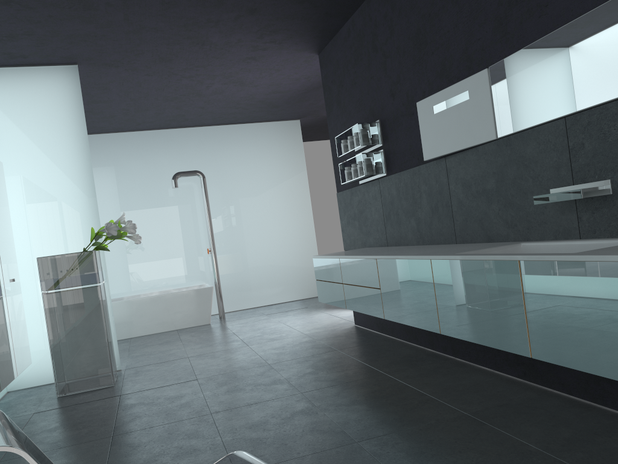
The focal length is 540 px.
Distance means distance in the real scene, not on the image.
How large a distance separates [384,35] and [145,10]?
7.97ft

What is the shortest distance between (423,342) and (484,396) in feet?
5.55

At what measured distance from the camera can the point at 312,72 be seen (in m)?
8.16

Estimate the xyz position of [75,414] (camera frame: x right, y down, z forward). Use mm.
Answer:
(-2149, 1570, 4916)

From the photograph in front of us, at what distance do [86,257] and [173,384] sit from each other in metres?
1.67

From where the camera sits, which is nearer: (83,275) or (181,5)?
(181,5)

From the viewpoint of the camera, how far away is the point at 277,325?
833 cm

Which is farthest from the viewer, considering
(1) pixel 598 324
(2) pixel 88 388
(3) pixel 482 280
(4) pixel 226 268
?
(4) pixel 226 268

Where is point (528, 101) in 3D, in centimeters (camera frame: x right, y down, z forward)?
(149, -97, 363)

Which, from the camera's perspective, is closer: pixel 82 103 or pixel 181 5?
pixel 181 5

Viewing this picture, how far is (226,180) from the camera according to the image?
10.9m

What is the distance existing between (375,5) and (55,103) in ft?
12.9

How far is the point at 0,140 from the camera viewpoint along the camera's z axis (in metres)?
6.25

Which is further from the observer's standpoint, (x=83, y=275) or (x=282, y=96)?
(x=282, y=96)

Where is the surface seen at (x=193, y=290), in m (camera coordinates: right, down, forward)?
(-2.04, 0.82, 9.46)

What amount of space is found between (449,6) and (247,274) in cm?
743

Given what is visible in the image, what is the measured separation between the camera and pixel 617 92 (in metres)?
2.96

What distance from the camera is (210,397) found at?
4.85m

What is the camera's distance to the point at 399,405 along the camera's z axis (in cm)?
396

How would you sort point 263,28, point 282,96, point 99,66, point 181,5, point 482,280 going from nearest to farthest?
point 482,280 < point 181,5 < point 263,28 < point 99,66 < point 282,96

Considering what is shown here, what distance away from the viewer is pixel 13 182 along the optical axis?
6285 mm

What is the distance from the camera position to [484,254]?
3.22 metres

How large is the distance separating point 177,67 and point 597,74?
5.50 meters
